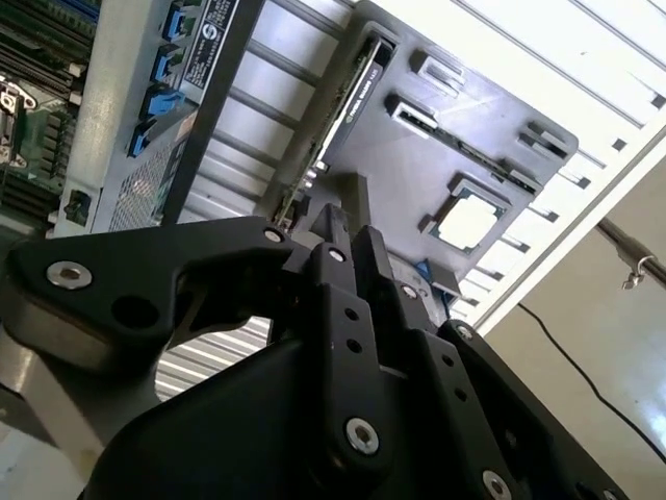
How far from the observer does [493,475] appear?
6.5cm

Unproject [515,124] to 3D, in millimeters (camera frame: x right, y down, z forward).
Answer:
(150, -102, 335)

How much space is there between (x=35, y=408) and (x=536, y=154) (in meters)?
0.373

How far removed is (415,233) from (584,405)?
202.7 cm

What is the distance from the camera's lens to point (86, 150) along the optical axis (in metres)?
0.185

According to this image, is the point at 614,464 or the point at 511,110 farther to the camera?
the point at 614,464

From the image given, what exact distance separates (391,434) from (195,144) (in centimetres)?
32.0

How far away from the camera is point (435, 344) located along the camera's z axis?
0.315 ft

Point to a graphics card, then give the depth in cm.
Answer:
[352,99], 25.9 cm

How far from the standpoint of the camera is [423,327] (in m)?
0.108

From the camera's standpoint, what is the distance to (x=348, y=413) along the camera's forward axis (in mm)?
64

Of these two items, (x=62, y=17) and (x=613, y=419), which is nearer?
(x=62, y=17)

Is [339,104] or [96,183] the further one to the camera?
[339,104]

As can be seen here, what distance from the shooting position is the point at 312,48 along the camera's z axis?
0.315m

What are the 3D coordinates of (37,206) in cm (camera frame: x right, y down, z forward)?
(-26.5, -3.8, 36.7)

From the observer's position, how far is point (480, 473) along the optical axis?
6.5 cm

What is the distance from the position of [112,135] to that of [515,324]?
1.726 meters

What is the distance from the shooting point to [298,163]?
0.357 metres
